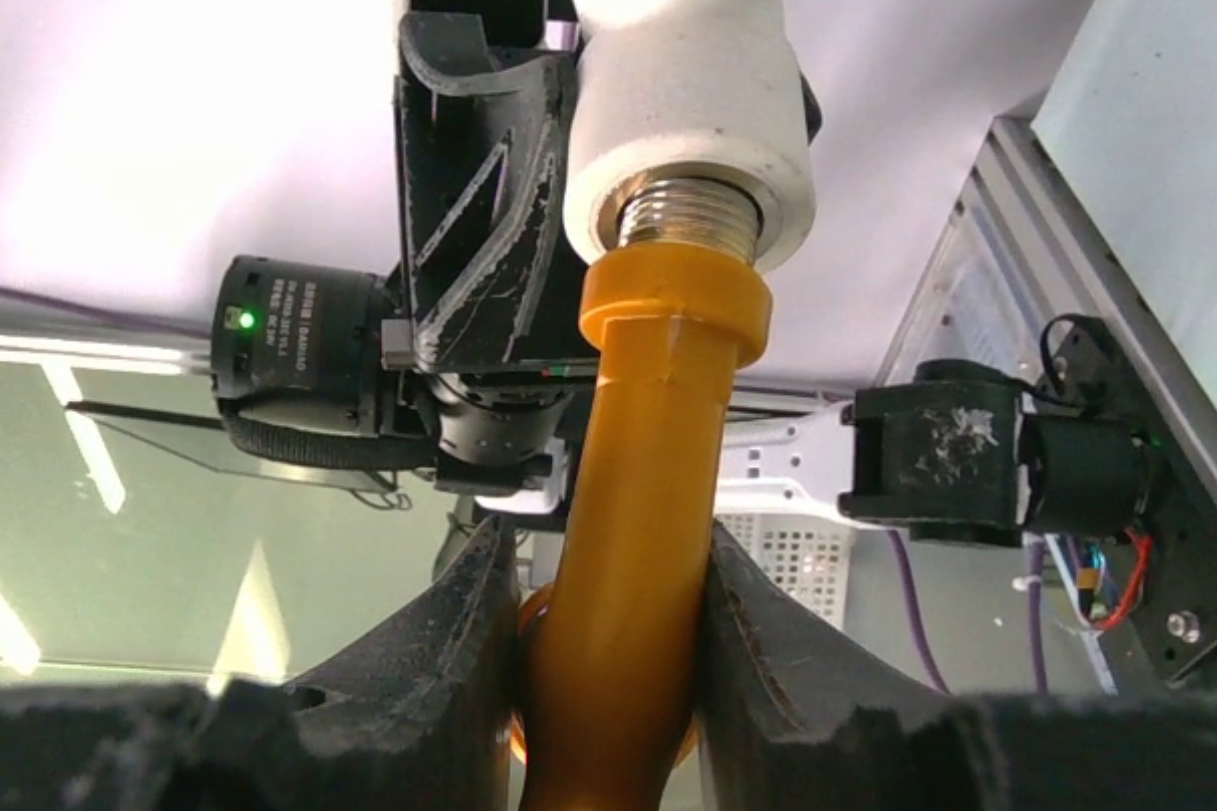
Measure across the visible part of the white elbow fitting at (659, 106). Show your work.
Physical span ≈ 3.2 cm
Endpoints: (576, 107), (801, 105)
Apparent span = √((801 − 576)² + (107 − 105)²) = 225 px
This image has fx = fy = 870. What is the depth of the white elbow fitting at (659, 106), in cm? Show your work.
Depth = focal length × physical span ÷ apparent span = 870 × 3.2 ÷ 225 = 12.4 cm
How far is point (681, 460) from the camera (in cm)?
11.0
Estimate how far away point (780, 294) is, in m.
0.758
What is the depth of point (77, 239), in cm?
73.3
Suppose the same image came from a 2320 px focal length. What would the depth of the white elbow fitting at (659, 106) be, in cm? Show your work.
Depth = focal length × physical span ÷ apparent span = 2320 × 3.2 ÷ 225 = 33.0 cm
